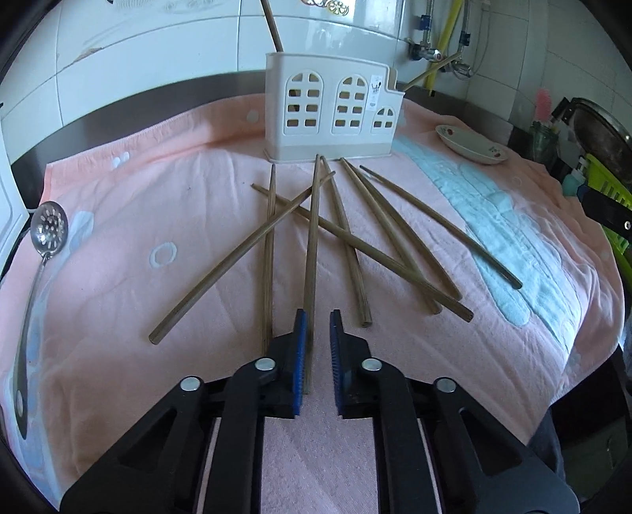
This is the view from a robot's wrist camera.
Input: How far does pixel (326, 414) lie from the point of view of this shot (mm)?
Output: Looks like 106 millimetres.
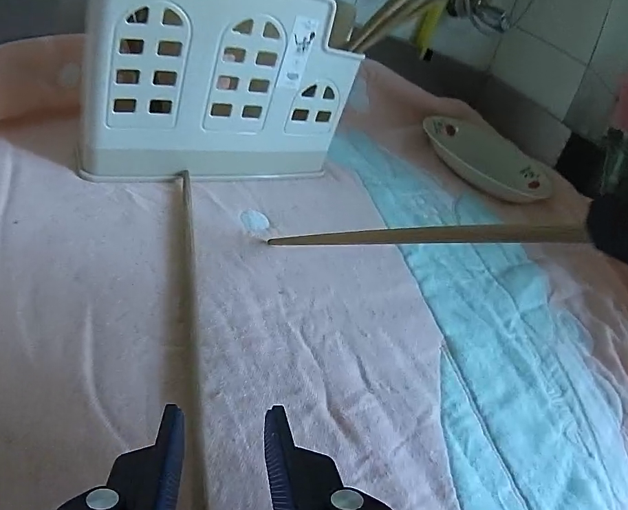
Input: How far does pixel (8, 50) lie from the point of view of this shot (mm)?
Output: Looks like 246 millimetres.
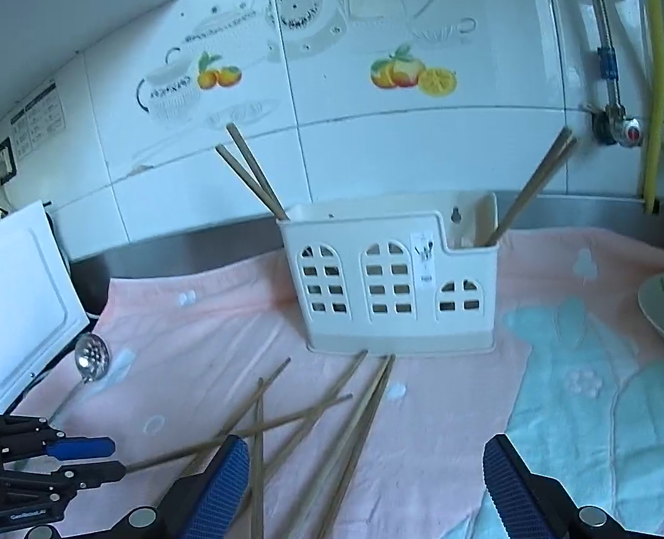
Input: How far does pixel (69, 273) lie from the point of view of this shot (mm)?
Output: Looks like 575 millimetres.
